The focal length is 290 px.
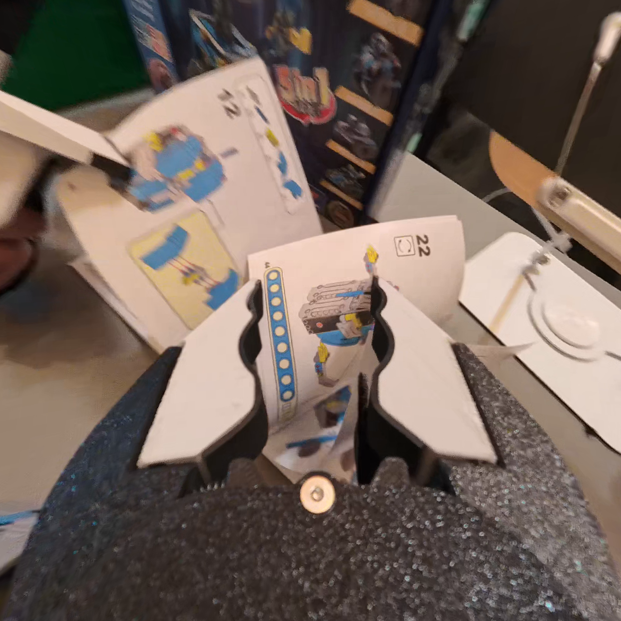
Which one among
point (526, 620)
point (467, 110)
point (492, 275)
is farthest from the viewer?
point (492, 275)

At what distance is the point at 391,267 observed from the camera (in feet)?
0.458

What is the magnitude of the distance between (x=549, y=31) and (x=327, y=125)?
15.1 centimetres

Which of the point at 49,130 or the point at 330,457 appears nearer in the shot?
the point at 49,130

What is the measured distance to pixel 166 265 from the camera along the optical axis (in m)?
0.152

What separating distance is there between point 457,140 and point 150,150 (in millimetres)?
2088

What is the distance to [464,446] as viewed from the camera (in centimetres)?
6.2

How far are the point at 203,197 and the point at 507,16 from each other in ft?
0.753

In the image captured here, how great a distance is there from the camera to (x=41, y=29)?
0.958 feet

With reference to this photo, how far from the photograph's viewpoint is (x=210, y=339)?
95 mm

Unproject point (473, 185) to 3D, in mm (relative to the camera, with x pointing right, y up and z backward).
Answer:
(877, 668, -1507)

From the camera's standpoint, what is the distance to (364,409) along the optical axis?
209 millimetres

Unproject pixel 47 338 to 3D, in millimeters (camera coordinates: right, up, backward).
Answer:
(-194, -21, -223)

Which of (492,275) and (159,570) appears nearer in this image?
(159,570)

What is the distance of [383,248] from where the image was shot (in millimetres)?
140

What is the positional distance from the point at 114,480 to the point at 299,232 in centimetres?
14.6

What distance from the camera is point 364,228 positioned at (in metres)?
0.142
